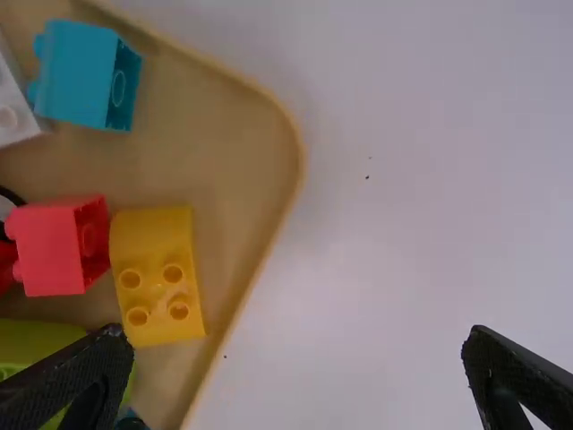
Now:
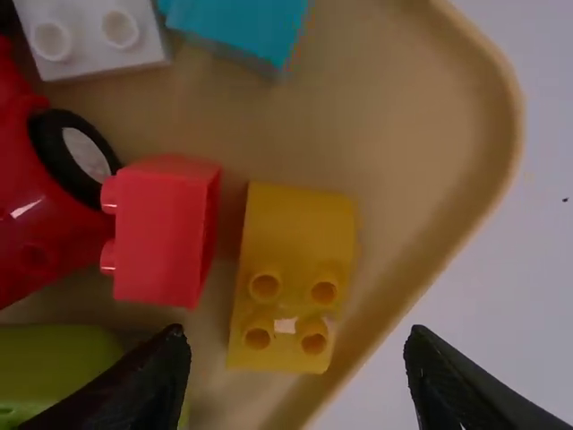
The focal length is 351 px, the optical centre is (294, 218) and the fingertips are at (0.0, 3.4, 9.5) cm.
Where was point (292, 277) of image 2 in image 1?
[148, 269]
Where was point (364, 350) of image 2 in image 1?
[236, 310]
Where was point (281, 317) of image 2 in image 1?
[149, 298]
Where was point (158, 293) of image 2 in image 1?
[55, 289]
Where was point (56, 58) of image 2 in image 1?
out of view
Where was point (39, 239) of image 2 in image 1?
out of view
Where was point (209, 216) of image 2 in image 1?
[90, 231]
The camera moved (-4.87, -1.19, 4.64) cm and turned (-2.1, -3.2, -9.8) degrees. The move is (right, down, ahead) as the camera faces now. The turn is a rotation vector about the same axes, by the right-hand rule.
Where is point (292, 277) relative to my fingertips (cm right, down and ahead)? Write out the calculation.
Same point in image 1: (148, 269)
Lens distortion: small
With the camera's turn undone = (148, 269) rotated by (2.1, 3.2, 9.8) degrees = (166, 232)
Shift in x = 166 - 292 = -126 px
Pixels from centre = 166 - 294 = -128 px
Depth = (focal length * move right - pixels from centre * move ahead) / shift = (351 * (-4.87) - (-128) * 4.64) / (-126) = (-1709.37 - (-593.92)) / (-126) = -1115.45 / (-126) = 8.9 cm
Right of the camera = (x - centre x) * depth / focal length = (292 - 294) * 8.9 / 351 = -0.1 cm
Down from the camera = (y - centre y) * depth / focal length = (277 - 218) * 8.9 / 351 = 1.5 cm
From the fingertips = (right, down, depth) - fingertips = (-0.1, 1.5, 8.9) - (0.0, 3.4, 9.5) = (-0.1, -1.9, -0.6) cm
Between the fingers? no
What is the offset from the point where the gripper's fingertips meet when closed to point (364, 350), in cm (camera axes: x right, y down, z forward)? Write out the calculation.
Same point in image 1: (236, 310)
Lens distortion: small
With the camera's turn undone = (236, 310) rotated by (2.1, 3.2, 9.8) degrees = (243, 286)
Shift in x = 243 - 364 = -121 px
Pixels from centre = 243 - 294 = -51 px
Depth = (focal length * move right - pixels from centre * move ahead) / shift = (351 * (-4.87) - (-51) * 4.64) / (-121) = (-1709.37 - (-236.64)) / (-121) = -1472.73 / (-121) = 12.2 cm
Right of the camera = (x - centre x) * depth / focal length = (364 - 294) * 12.2 / 351 = 2.4 cm
Down from the camera = (y - centre y) * depth / focal length = (350 - 218) * 12.2 / 351 = 4.6 cm
From the fingertips = (right, down, depth) - fingertips = (2.4, 4.6, 12.2) - (0.0, 3.4, 9.5) = (2.4, 1.2, 2.7) cm
Between the fingers? no
